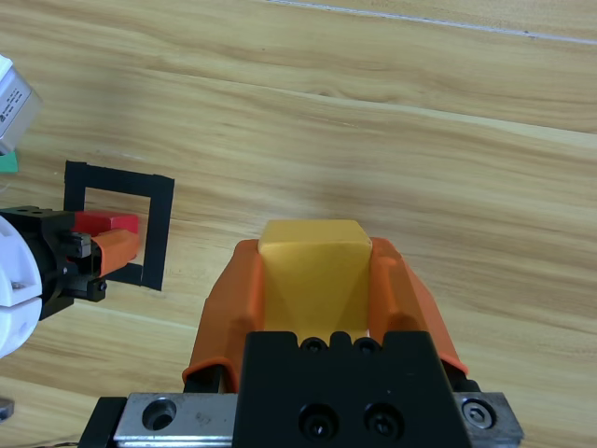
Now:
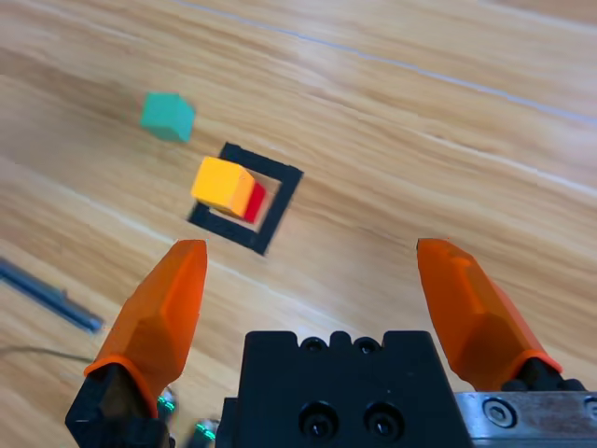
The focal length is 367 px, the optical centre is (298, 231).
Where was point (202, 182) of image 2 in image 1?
hidden
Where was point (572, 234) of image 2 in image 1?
[497, 186]
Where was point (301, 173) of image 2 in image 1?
[172, 181]
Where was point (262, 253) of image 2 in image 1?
[158, 287]
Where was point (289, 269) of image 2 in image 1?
[192, 297]
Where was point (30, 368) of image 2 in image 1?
out of view
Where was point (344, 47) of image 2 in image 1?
out of view
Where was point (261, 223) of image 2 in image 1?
[144, 252]
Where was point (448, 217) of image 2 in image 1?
[354, 197]
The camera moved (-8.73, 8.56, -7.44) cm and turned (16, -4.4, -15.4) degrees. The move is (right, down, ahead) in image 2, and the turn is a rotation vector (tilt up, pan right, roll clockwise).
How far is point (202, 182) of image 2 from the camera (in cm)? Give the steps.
In image 1: hidden, so can't triangulate
Estimated depth: about 33.7 cm
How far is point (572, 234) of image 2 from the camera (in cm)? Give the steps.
In image 1: (497, 186)
Lens distortion: small
Without the rotation = (497, 186) rotated by (-16, 4.4, 15.4) degrees = (532, 351)
Parallax in y = 351 - 234 = 117 px
Pixels from centre = 351 - 231 = 120 px
Depth = (focal length * move down - pixels from centre * move ahead) / parallax = (367 * 8.56 - 120 * (-7.44)) / 117 = (3141.52 - (-892.8)) / 117 = 4034.32 / 117 = 34.5 cm
